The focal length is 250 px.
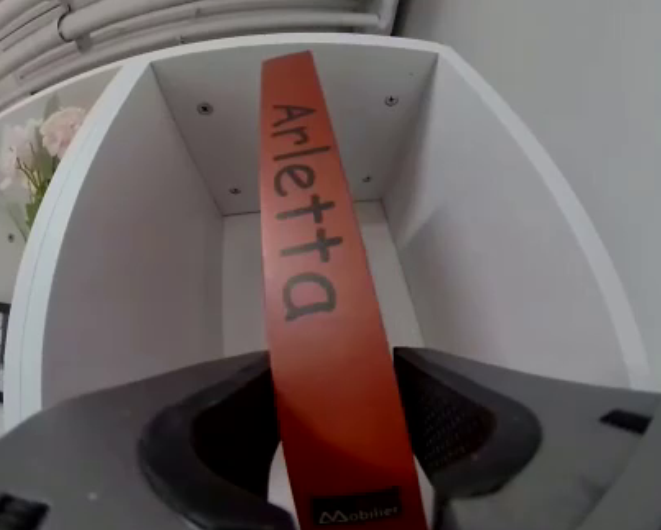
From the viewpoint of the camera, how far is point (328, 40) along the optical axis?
0.159 meters

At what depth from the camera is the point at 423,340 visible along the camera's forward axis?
313 millimetres

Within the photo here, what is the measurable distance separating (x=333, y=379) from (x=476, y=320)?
0.189 m

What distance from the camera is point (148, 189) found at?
0.530 feet

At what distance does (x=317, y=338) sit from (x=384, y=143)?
0.261 metres

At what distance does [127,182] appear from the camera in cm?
13.3

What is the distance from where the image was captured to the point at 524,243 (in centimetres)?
14.4

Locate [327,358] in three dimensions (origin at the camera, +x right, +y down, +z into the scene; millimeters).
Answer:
(-1, 30, 80)

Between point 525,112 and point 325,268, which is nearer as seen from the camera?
point 325,268

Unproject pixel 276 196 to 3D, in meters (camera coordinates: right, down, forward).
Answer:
(-0.022, -0.028, 0.098)

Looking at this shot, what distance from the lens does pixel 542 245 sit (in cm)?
13.1

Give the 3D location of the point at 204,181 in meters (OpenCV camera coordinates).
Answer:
(-0.162, -0.102, 0.284)

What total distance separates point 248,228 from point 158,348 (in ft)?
0.746

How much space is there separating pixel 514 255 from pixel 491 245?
22mm

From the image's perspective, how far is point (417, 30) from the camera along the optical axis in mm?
616

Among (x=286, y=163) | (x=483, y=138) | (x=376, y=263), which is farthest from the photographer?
(x=376, y=263)

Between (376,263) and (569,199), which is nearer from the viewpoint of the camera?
(569,199)

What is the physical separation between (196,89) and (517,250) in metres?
0.299

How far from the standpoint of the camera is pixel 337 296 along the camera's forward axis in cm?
8.6

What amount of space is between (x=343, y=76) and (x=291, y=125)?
14.0 centimetres

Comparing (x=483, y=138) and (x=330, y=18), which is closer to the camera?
(x=483, y=138)

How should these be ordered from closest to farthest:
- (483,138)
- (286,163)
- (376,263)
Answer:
(286,163) < (483,138) < (376,263)

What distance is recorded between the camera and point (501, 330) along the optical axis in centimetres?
18.1
